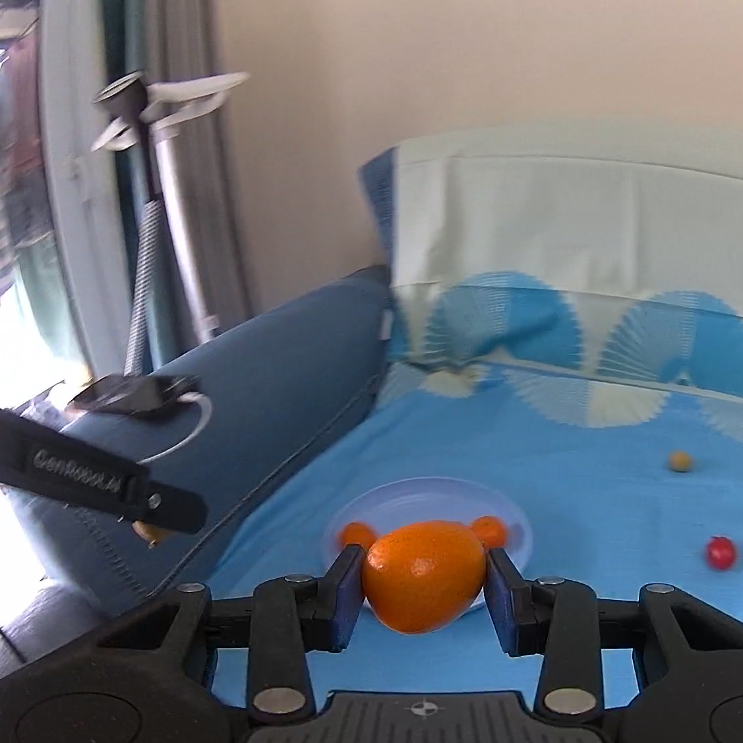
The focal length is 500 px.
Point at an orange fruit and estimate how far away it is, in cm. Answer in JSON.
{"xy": [422, 572], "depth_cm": 11.6}
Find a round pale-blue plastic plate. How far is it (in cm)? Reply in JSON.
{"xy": [389, 507], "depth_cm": 52.1}
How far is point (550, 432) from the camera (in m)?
0.642
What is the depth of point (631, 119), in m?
0.585
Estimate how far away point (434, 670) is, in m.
0.355
